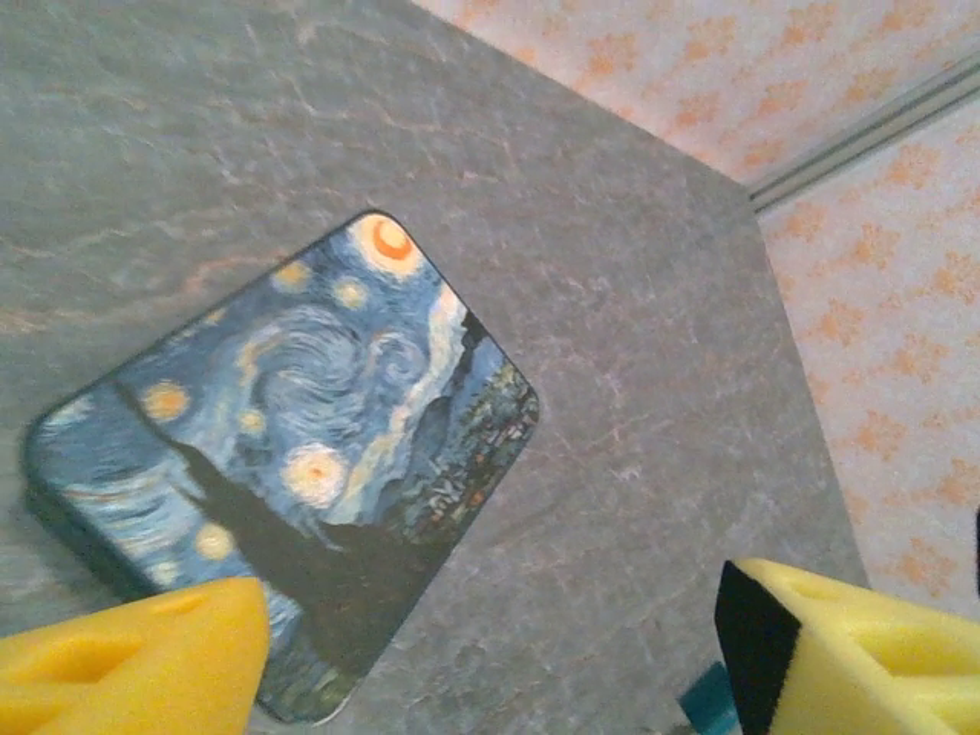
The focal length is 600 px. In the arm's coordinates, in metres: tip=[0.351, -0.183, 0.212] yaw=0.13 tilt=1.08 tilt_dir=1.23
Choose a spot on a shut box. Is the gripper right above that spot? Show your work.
Shut box: at (307, 460)
Spot straight below the gripper: (170, 632)
Offset right in the picture ≈ 0.017 m
Offset up in the picture ≈ 0.054 m
Picture right, in the arm's axes = (cos(yaw), sin(yaw)) = (cos(0.13), sin(0.13)) = (0.992, 0.130)
Picture up, in the arm's axes = (-sin(yaw), cos(yaw)) = (-0.130, 0.992)
Move = offset right · picture right + offset up · picture up = 0.017 · (0.992, 0.130) + 0.054 · (-0.130, 0.992) = (0.010, 0.056) m
Goal = tip + move = (0.351, -0.183) + (0.010, 0.056) = (0.361, -0.127) m
Length of the move = √(0.010² + 0.056²) = 0.057 m
Lined up (within 0.02 m)? 0.057 ≥ 0.02, so no
